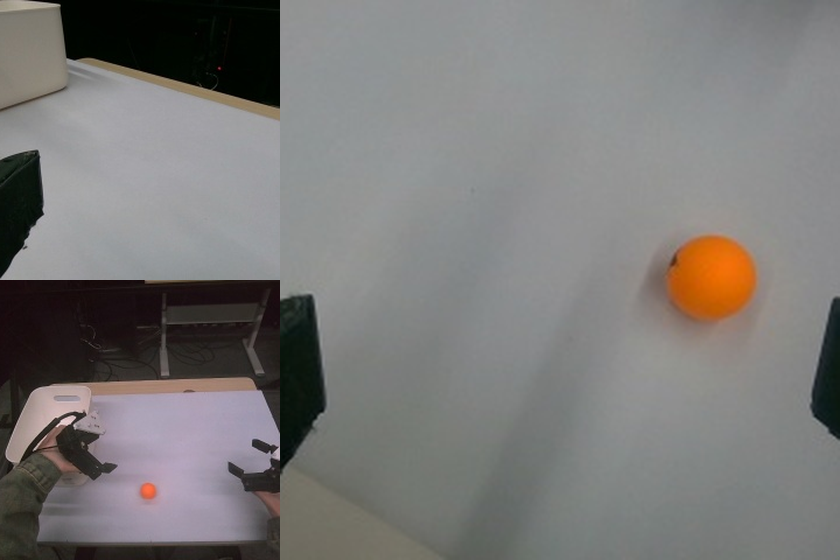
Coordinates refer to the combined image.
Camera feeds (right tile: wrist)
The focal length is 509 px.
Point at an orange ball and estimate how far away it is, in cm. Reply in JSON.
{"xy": [710, 276], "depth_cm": 22.6}
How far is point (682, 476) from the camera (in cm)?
23.3
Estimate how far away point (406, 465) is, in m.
0.249
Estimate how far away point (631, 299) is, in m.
0.265
